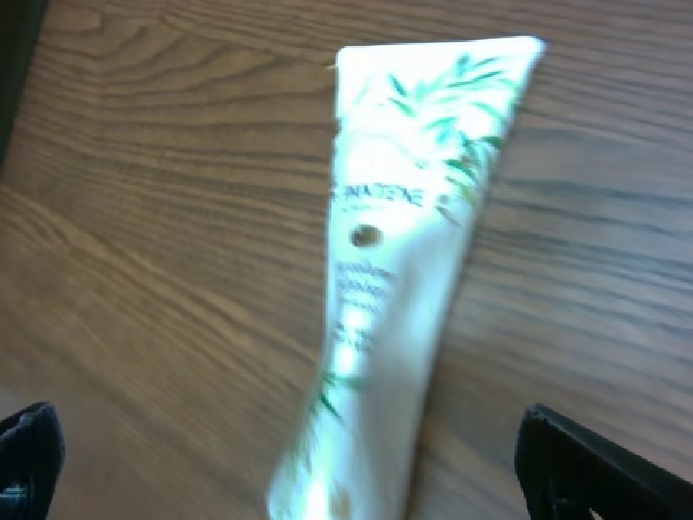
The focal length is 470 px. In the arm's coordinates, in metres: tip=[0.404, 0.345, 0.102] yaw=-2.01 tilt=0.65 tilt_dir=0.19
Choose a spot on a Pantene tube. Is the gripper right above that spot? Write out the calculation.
Pantene tube: pixel (428, 94)
Going straight down, the gripper lands at: (368, 379)
Offset right in the picture: about 0.019 m
Offset up in the picture: about 0.099 m
Picture right, in the arm's axes = (cos(yaw), sin(yaw)) = (cos(-2.01), sin(-2.01)) = (-0.425, -0.905)
Picture up, in the arm's axes = (-sin(yaw), cos(yaw)) = (0.905, -0.425)
Move = offset right * picture right + offset up * picture up = 0.019 * (-0.425, -0.905) + 0.099 * (0.905, -0.425) = (0.082, -0.059) m
New position = tip + move = (0.404, 0.345) + (0.082, -0.059) = (0.486, 0.286) m
Length of the move = sqrt(0.082^2 + (-0.059)^2) = 0.101 m
Lined up (within 0.02 m)? 0.101 >= 0.02, so no
